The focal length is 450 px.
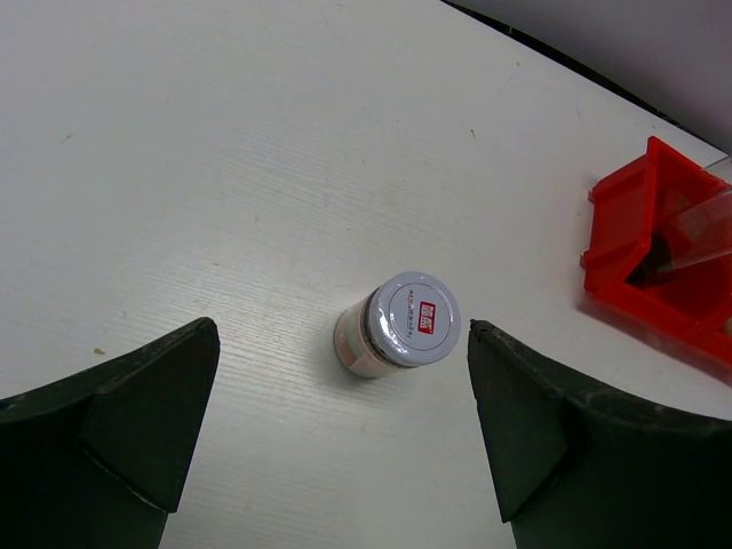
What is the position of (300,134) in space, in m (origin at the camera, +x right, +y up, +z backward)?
(-0.052, 0.132, -0.411)

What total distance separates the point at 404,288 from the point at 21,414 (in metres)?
0.237

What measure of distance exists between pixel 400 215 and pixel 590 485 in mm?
363

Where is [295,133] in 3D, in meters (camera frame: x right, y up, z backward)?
(-0.056, 0.133, -0.410)

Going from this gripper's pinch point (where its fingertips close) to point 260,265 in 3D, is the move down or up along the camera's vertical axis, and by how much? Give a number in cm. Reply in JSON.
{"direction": "up", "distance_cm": 2.7}

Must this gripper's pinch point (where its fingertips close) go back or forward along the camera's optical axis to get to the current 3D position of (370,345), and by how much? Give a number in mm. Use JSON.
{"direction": "forward", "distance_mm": 148}

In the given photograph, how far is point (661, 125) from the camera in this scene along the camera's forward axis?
608 millimetres

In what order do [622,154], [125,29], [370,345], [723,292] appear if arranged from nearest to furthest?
[370,345], [125,29], [723,292], [622,154]

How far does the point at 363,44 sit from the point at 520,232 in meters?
0.258

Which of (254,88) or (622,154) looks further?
(622,154)

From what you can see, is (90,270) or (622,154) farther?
(622,154)

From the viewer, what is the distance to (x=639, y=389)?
0.456 meters

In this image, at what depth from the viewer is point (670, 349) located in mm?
487

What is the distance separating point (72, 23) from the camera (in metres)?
0.370

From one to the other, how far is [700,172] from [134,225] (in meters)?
0.553

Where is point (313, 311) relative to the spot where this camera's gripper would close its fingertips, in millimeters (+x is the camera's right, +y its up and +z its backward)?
(-30, -10, -216)

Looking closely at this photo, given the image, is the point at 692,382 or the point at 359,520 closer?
the point at 359,520

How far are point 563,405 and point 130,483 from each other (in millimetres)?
88

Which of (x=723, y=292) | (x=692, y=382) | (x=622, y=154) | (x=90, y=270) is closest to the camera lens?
(x=90, y=270)

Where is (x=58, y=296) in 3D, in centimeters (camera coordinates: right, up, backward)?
(-20.7, -1.2, -30.8)

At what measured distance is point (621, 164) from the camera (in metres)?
0.554

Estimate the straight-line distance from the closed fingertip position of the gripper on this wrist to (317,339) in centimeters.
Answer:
21.4

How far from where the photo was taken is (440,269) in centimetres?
41.8

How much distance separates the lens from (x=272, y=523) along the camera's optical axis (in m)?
0.309

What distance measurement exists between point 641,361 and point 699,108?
411 millimetres

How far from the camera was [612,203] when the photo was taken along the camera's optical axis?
483 mm

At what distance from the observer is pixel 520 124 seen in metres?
0.514
